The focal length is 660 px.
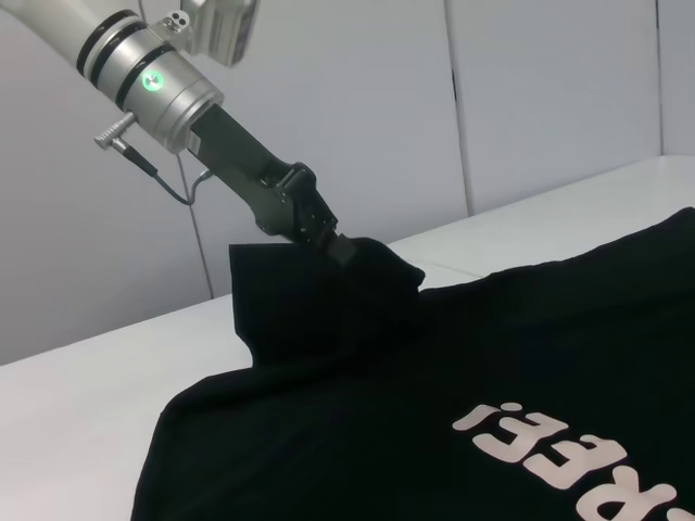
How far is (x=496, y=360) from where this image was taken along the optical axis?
503 mm

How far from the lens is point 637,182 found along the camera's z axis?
3.275ft

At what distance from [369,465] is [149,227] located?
1.869 feet

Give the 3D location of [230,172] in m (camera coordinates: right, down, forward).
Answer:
(-0.093, -0.068, 0.496)

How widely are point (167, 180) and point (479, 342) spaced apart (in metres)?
0.514

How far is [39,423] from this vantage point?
1.780 feet

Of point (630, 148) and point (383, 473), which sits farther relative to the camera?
point (630, 148)

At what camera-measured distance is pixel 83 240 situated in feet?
2.748

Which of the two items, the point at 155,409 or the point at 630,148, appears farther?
the point at 630,148

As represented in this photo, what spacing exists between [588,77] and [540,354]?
2.247 ft

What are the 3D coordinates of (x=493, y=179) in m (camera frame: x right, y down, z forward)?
(0.216, -0.128, 1.019)

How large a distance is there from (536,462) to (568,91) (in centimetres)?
79.6

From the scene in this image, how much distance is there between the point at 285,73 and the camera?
867mm

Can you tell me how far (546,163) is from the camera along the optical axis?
104.9 centimetres

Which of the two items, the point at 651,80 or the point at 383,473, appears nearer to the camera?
the point at 383,473

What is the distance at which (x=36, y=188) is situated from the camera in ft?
2.631

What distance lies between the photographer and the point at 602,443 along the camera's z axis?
0.379m

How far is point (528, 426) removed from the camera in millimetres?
409

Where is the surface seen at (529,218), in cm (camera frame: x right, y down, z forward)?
(24.3, -6.0, 91.2)

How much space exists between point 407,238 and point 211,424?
0.509 metres

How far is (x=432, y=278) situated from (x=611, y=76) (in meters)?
0.556

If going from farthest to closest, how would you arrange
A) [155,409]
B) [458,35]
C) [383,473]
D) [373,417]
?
[458,35] > [155,409] > [373,417] > [383,473]

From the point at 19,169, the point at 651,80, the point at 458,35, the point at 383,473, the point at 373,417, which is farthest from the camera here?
the point at 651,80
